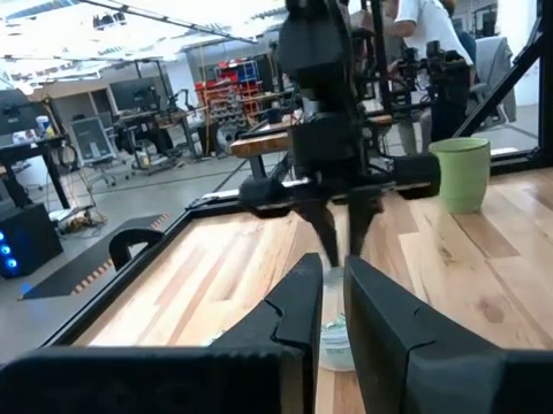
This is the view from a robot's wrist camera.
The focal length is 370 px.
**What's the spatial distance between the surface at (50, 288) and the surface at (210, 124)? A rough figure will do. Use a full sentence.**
Taking depth into account, the surface at (50, 288) and the surface at (210, 124) are 282 cm apart.

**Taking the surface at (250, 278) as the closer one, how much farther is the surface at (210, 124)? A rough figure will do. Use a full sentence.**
The surface at (210, 124) is farther from the camera than the surface at (250, 278) by 433 cm.

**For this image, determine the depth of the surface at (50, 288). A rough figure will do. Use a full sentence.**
The estimated depth of the surface at (50, 288) from the camera is 266 cm.

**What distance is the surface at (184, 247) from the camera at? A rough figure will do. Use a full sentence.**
The depth at the surface at (184, 247) is 69 cm.

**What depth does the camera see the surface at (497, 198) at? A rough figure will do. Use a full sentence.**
The distance between the camera and the surface at (497, 198) comes out to 59 cm.

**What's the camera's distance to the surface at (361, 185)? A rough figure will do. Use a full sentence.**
The distance from the camera to the surface at (361, 185) is 32 cm.

